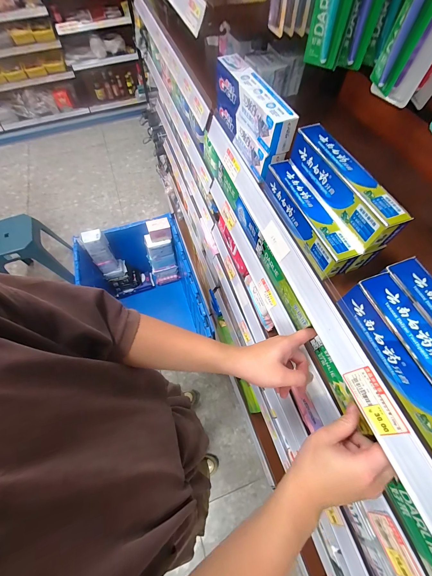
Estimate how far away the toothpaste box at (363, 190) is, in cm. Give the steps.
Endpoints: (314, 124), (394, 237)
Actual span ≈ 17.3 cm
Span in pixels = sqrt((394 - 314)^2 + (237 - 124)^2) = 138 px
Focal length ≈ 240 px
Depth = focal length * actual span / span in pixels = 240 * 17.3 / 138 = 30.1 cm
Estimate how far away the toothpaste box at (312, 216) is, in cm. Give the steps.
Endpoints: (268, 166), (345, 269)
Actual span ≈ 18.0 cm
Span in pixels = sqrt((345 - 268)^2 + (269 - 166)^2) = 129 px
Depth = focal length * actual span / span in pixels = 240 * 18.0 / 129 = 33.5 cm
